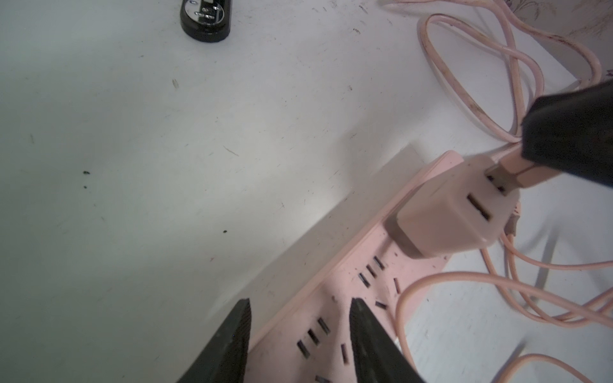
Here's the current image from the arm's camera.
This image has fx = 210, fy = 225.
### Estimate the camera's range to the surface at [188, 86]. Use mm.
155 mm

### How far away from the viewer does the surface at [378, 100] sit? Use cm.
20.0 cm

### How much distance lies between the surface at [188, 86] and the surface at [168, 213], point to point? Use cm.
8.8 cm

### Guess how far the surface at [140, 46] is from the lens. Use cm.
15.6 cm

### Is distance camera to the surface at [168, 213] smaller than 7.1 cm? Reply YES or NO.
NO

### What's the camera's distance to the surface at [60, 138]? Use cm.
12.3 cm

